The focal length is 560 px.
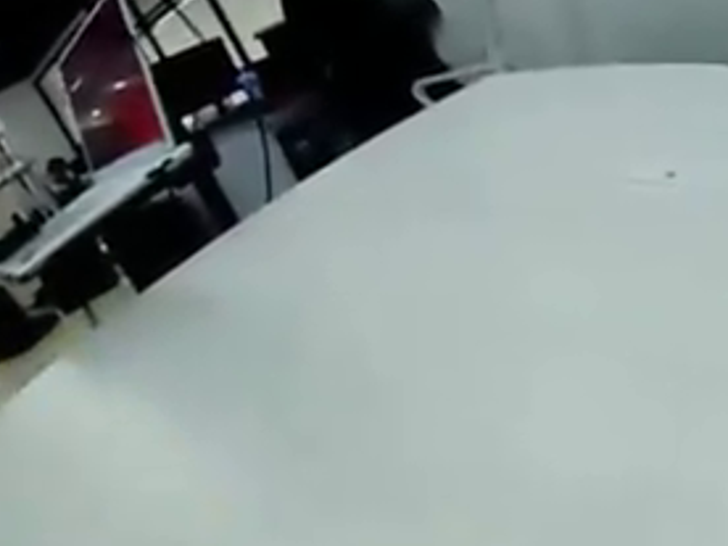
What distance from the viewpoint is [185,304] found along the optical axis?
49.7 centimetres

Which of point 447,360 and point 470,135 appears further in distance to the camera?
point 470,135

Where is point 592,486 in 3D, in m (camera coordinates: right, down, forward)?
(0.091, 0.075, 0.192)

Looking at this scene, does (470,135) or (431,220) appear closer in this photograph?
(431,220)

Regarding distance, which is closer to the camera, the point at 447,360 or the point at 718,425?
the point at 718,425

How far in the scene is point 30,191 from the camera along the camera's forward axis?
3337 mm

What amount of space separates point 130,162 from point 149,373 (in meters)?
0.418

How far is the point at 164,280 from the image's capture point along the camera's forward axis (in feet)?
1.929

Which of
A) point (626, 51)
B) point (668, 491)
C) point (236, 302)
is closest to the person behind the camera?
point (668, 491)

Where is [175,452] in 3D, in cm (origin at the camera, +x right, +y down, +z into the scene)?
(-10.8, 10.2, 29.5)

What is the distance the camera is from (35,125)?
392.1 centimetres

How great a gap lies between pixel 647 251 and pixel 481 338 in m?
0.132

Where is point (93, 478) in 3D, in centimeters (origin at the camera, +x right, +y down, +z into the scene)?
(-16.6, 12.3, 29.9)

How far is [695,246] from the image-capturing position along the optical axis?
315mm

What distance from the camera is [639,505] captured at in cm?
17.8

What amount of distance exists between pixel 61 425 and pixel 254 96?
1924mm

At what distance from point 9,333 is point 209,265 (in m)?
2.865

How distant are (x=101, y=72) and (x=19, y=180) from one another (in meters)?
3.275

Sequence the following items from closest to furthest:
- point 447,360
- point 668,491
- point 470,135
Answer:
1. point 668,491
2. point 447,360
3. point 470,135

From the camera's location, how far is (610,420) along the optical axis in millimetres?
220

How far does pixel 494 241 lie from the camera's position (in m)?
0.401

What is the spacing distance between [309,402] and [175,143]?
17.09 inches

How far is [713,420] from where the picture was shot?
7.82 inches
